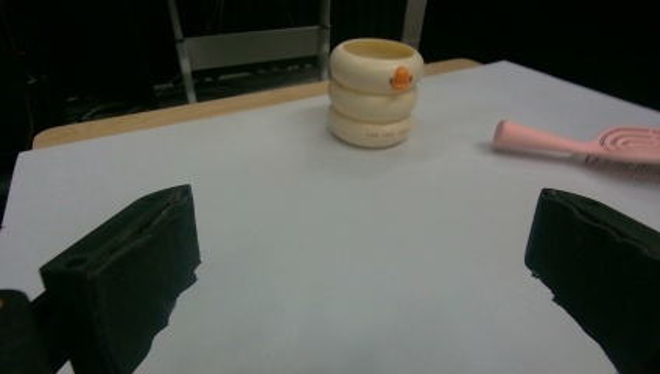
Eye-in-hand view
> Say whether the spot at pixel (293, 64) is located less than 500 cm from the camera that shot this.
yes
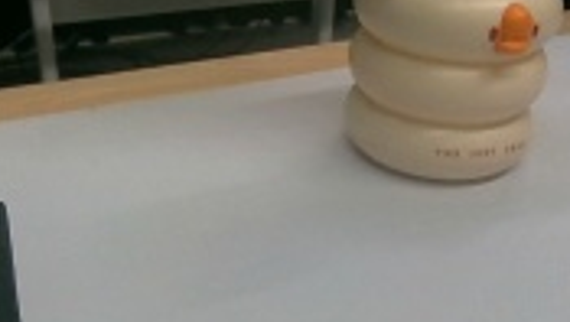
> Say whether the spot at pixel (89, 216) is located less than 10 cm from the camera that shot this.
no
